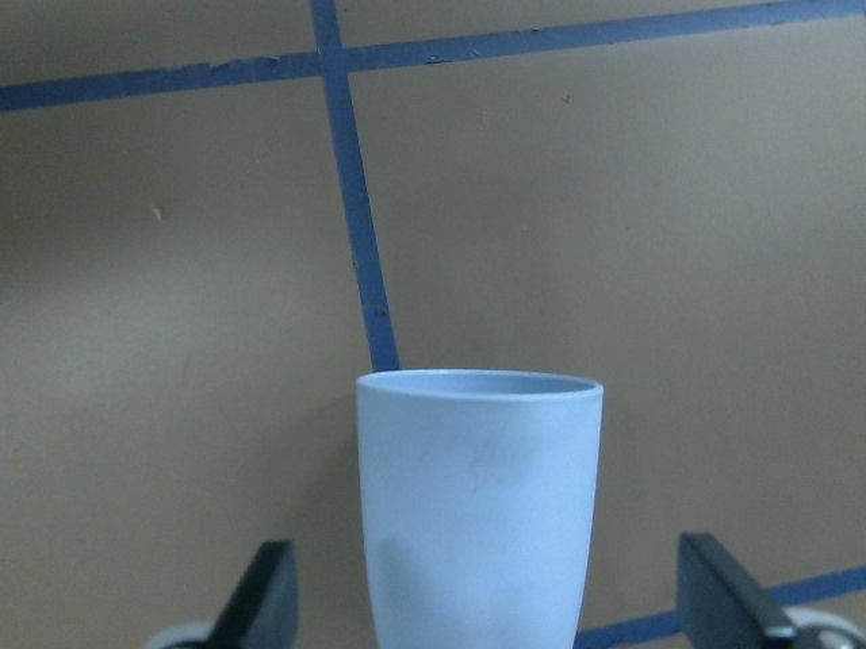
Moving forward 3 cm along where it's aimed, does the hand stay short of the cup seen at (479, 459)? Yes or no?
No.
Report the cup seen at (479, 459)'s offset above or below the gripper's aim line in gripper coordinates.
2.1 cm up.
